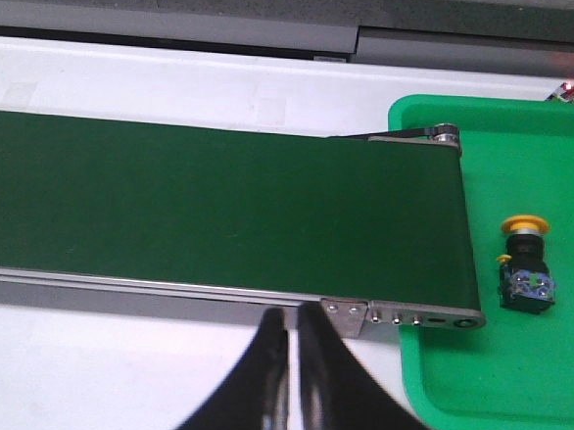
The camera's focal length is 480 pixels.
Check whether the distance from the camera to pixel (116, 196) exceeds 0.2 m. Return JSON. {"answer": true}
